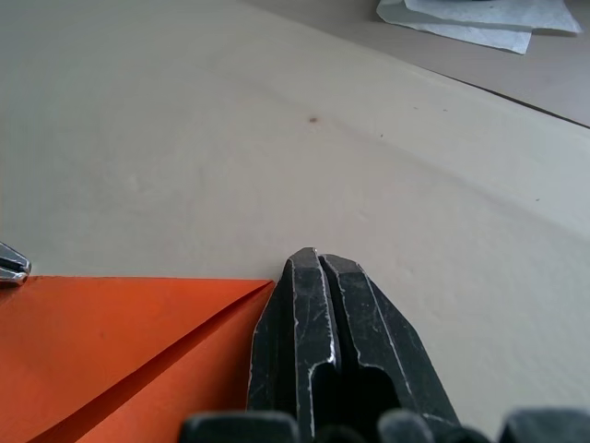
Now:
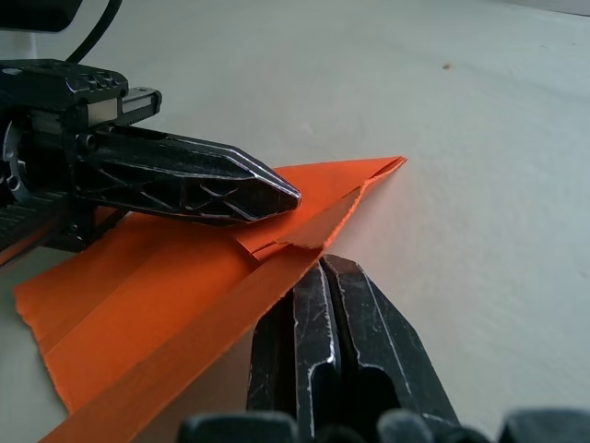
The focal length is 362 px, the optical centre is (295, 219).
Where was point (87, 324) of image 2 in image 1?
out of view
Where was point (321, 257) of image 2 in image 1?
on the gripper
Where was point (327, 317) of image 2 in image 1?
on the gripper
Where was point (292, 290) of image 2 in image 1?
on the gripper
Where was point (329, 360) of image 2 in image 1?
on the gripper
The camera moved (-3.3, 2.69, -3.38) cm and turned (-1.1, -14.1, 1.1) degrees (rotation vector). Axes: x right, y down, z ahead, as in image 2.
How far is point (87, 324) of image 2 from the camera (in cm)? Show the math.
Same point in image 1: out of view, so can't triangulate
Depth ≈ 12.1 cm
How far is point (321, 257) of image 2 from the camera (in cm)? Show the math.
Same point in image 1: it moves with the camera, so can't triangulate
Depth ≈ 8.8 cm
